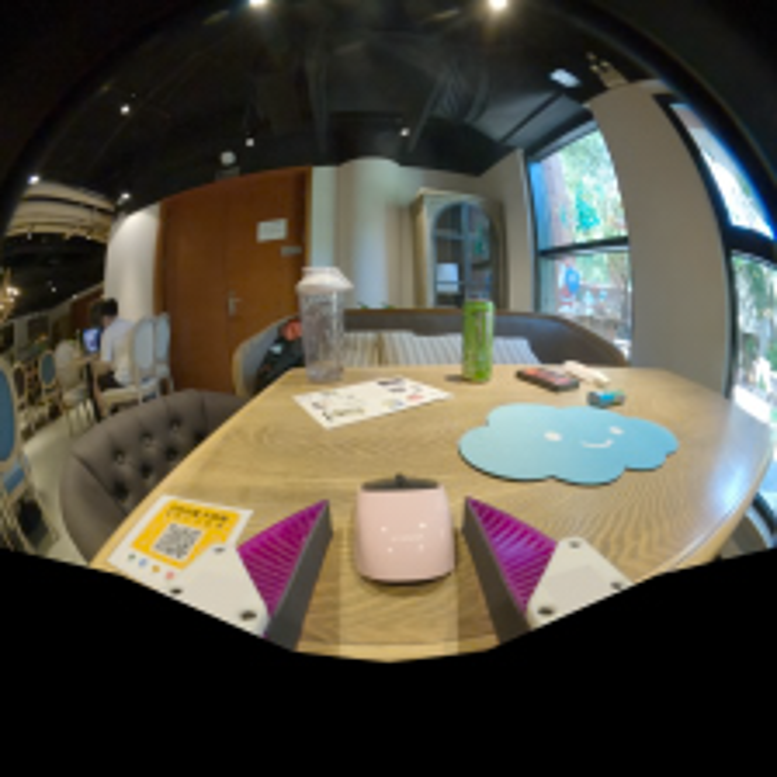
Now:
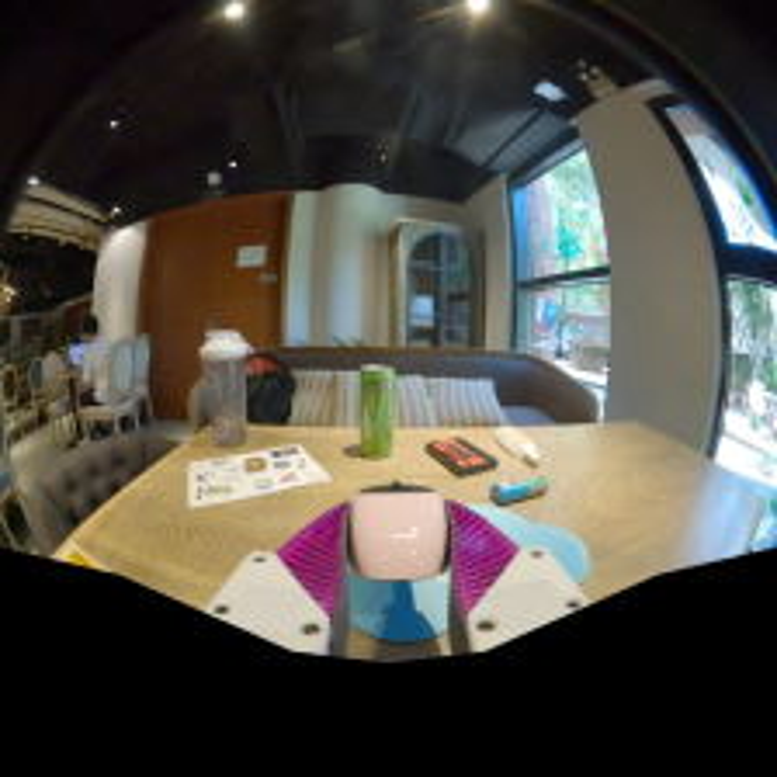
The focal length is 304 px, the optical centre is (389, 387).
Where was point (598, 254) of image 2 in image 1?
[615, 226]
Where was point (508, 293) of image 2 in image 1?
[530, 260]
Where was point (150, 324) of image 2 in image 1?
[168, 303]
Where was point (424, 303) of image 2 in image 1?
[449, 270]
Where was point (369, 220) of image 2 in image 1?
[390, 192]
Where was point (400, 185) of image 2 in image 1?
[419, 159]
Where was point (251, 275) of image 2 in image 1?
[272, 249]
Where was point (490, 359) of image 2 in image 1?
[523, 319]
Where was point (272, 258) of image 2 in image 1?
[293, 231]
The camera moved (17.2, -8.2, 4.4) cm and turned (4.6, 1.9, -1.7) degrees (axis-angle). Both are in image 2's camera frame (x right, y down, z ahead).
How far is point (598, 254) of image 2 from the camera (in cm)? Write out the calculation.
Match in image 1: (615, 226)
Lens distortion: too large to triangulate
Depth ≈ 144.5 cm
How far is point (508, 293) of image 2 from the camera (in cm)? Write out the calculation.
Match in image 1: (530, 260)
Lens distortion: too large to triangulate
Depth ≈ 237.2 cm
